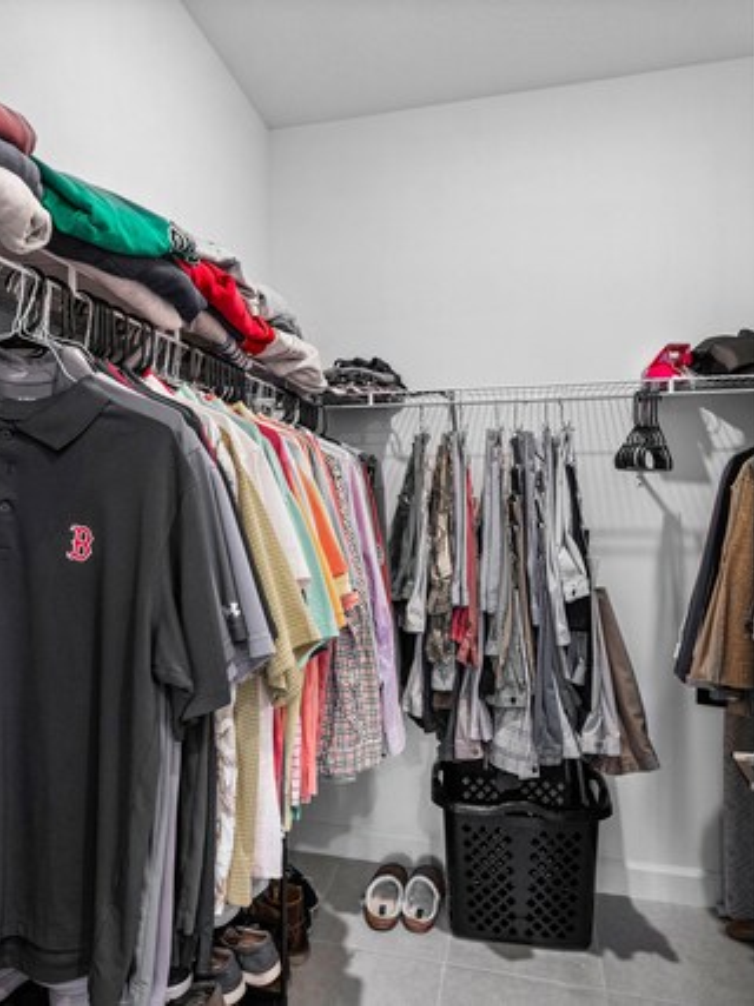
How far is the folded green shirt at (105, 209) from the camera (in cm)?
106.4
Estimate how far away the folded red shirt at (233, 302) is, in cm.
145.6
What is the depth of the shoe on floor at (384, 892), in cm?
210.4
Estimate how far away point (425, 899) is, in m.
2.094
